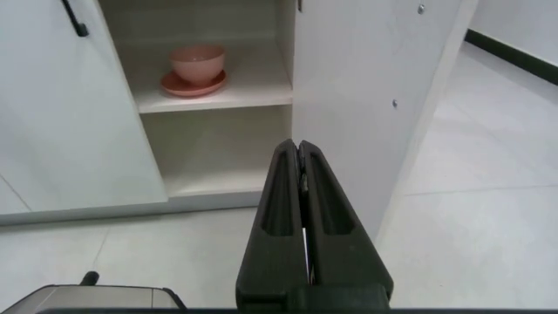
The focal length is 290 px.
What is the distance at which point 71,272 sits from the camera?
776 millimetres

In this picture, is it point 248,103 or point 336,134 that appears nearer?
point 336,134

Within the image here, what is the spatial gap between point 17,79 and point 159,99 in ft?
0.888

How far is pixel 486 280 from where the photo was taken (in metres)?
0.734

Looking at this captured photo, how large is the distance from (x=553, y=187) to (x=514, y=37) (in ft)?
3.833

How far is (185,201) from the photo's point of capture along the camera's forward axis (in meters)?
0.877

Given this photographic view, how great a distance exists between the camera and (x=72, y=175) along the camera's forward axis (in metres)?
0.735

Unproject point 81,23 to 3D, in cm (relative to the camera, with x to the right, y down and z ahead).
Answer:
(-36.2, -24.9, 50.9)

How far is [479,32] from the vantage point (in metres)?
1.865

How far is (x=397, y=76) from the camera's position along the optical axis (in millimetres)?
303

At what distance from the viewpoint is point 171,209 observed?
2.960 ft

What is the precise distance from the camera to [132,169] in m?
0.738

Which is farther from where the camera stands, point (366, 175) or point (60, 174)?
point (60, 174)

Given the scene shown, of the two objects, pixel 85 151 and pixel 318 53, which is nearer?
pixel 318 53

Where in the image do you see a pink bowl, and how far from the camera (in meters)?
[196, 64], 0.671 meters

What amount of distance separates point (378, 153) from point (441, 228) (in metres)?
0.644

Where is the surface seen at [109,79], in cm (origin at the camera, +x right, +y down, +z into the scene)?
(-35.2, -16.6, 58.1)

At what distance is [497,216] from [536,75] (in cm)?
113.5

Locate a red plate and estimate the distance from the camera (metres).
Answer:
[192, 88], 0.696 metres
